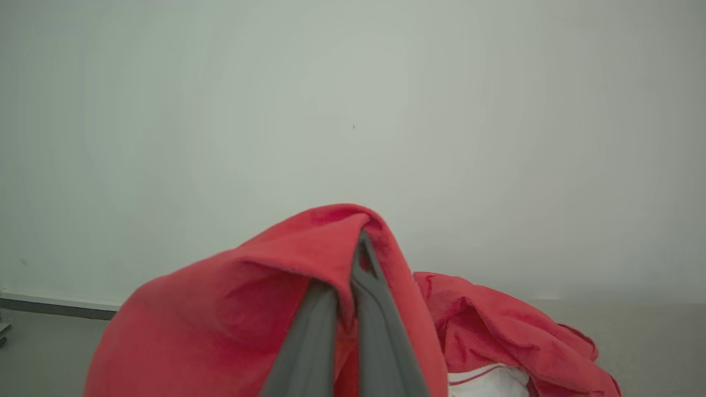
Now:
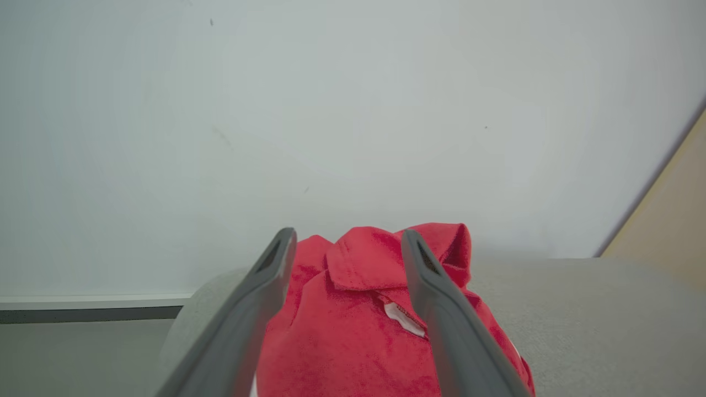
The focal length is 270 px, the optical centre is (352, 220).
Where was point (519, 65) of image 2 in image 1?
[594, 104]
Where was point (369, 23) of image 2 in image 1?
[448, 99]
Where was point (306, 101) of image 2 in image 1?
[401, 163]
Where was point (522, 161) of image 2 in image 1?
[615, 188]
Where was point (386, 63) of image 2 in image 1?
[465, 125]
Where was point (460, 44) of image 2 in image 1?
[531, 98]
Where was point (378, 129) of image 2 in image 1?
[461, 176]
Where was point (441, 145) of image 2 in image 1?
[523, 182]
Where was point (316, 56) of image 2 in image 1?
[408, 130]
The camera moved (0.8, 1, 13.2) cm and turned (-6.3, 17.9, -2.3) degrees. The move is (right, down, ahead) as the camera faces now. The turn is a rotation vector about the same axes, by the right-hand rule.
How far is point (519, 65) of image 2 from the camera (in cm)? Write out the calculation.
Match in image 1: (594, 104)
Lens distortion: too large to triangulate
Depth ≈ 51.1 cm
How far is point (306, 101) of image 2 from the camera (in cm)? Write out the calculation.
Match in image 1: (401, 163)
Lens distortion: small
Corrected for the turn = (401, 163) rotated by (6.3, -17.9, 2.3) degrees = (319, 132)
Shift in y = 132 − 101 = 31 px
Pixels from centre = 132 − 220 = -88 px
Depth = (focal length × move down − pixels from centre × move ahead) / shift = (270 × 1 − (-88) × 13.2) / 31 = (270 − (-1161.6)) / 31 = 1431.6 / 31 = 46.2 cm
